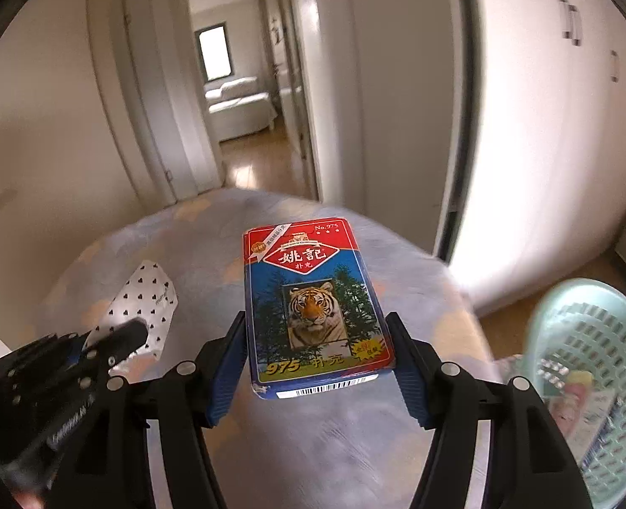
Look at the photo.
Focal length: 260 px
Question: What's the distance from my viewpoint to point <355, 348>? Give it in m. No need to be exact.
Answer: 0.09 meters

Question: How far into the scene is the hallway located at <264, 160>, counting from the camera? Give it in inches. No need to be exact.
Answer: 100 inches

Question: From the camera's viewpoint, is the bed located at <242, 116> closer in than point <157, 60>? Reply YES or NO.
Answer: NO

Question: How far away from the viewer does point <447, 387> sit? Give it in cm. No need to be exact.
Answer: 6 centimeters

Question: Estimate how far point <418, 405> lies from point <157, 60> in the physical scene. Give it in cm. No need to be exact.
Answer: 237 centimeters

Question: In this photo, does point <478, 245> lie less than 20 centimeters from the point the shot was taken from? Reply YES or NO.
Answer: NO

